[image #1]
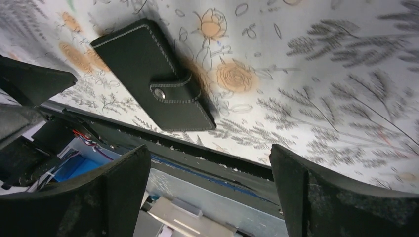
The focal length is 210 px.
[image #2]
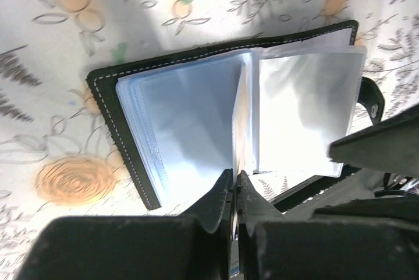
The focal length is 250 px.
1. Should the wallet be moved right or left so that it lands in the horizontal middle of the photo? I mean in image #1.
right
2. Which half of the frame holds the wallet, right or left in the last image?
right
